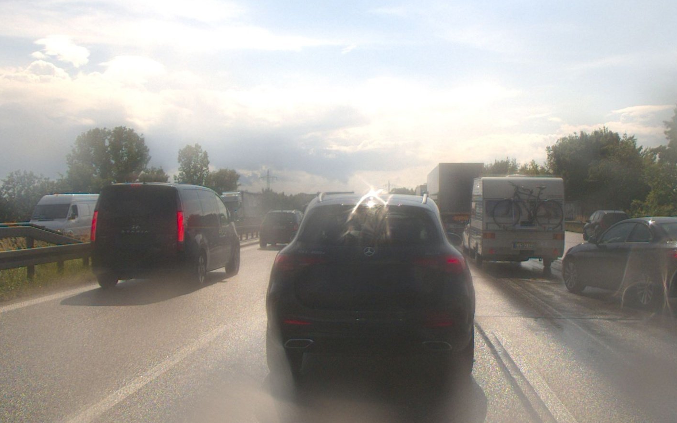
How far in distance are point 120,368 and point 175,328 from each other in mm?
2666

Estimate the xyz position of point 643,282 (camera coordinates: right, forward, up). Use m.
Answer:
(4.98, 12.46, -1.11)

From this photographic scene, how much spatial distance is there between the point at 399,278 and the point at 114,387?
259 cm

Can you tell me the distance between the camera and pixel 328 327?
6283mm

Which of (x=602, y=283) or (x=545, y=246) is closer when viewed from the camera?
(x=602, y=283)

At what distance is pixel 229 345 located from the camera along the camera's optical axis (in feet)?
28.6

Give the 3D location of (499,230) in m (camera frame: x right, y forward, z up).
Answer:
(4.14, 19.78, -0.47)

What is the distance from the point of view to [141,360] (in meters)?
7.89

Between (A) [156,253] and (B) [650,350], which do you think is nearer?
(B) [650,350]

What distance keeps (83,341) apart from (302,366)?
135 inches

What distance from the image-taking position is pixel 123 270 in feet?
46.1

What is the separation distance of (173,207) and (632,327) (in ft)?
26.8

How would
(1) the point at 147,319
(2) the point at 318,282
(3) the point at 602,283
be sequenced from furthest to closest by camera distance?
(3) the point at 602,283 → (1) the point at 147,319 → (2) the point at 318,282

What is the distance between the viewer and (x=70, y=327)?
10.3 m

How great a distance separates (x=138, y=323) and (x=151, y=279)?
144 inches

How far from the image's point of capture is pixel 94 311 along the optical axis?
38.5ft

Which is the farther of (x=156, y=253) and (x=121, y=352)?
(x=156, y=253)

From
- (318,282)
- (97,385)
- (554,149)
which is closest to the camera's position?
(318,282)

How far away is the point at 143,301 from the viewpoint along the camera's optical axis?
42.9 ft

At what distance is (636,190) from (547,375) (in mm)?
58759

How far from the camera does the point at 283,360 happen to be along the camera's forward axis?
6.21 meters

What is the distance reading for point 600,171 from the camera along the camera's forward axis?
64606mm

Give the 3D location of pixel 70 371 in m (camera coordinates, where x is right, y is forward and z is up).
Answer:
(-2.50, 7.38, -1.42)
